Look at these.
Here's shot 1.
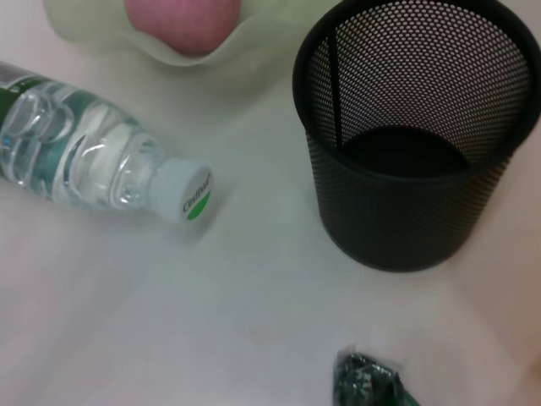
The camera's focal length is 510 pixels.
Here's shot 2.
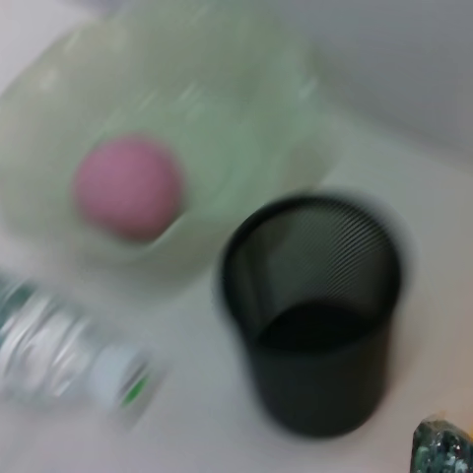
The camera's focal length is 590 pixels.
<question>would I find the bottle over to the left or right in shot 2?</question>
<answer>Left.</answer>
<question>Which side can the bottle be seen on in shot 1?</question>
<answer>Left.</answer>
